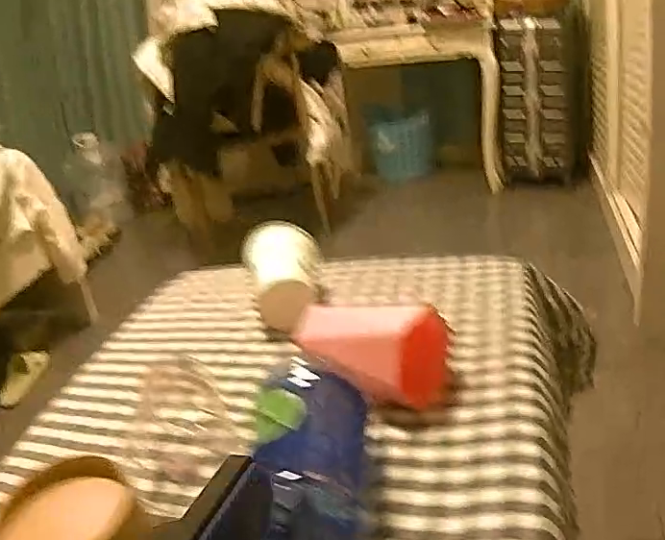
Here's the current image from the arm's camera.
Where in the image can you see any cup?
column 64, row 531
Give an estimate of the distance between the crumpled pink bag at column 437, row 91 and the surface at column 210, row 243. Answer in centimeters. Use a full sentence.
There isn't a crumpled pink bag in this view.
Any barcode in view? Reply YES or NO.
NO
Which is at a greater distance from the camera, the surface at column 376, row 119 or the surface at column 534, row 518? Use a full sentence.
Of the surface at column 376, row 119 and the surface at column 534, row 518, the one sitting further away is the surface at column 376, row 119.
